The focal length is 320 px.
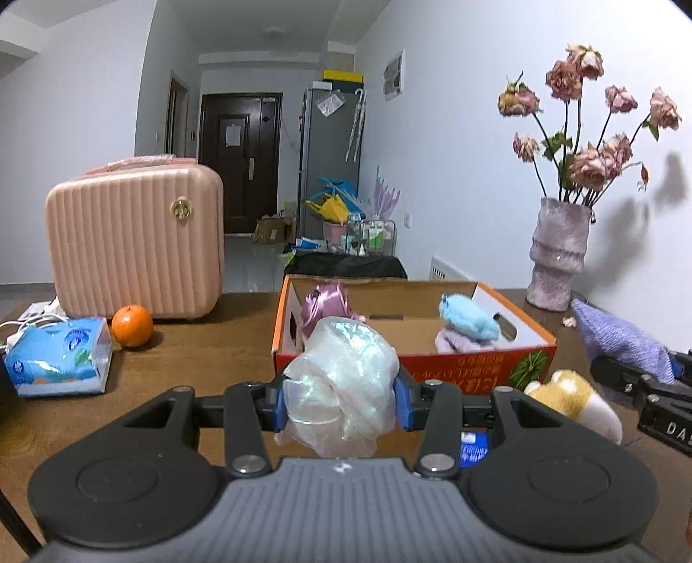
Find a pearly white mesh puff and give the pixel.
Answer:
(342,381)

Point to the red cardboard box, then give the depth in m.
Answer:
(467,368), 0.315 m

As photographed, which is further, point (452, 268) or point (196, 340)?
point (452, 268)

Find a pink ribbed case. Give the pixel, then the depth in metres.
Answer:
(134, 241), 0.395 metres

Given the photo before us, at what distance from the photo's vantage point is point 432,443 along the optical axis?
6.8cm

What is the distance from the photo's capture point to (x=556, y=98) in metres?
0.401

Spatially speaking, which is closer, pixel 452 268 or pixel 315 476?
pixel 315 476

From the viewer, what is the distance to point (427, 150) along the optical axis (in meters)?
1.638

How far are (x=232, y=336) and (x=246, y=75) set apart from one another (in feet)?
15.539

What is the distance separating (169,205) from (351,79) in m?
3.062

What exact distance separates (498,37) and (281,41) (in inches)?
135.76

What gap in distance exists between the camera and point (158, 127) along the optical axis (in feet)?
8.220

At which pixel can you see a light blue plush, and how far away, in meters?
(467,320), 0.366 meters

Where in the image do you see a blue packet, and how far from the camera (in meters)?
[473,448], 0.238 meters

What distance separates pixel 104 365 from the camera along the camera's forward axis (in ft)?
1.008

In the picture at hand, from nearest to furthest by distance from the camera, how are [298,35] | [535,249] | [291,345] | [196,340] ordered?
[291,345], [196,340], [535,249], [298,35]

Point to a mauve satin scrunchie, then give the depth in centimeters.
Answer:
[325,303], 34.7 centimeters

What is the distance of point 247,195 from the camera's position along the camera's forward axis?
14.698 ft

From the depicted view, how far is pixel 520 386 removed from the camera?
0.340m

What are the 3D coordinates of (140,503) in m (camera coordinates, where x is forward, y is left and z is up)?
(0.040, 0.037, -0.038)

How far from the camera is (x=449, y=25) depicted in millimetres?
1197

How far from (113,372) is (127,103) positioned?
8.706ft

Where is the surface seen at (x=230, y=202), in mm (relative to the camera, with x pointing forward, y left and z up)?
(4462, 1679, 1290)
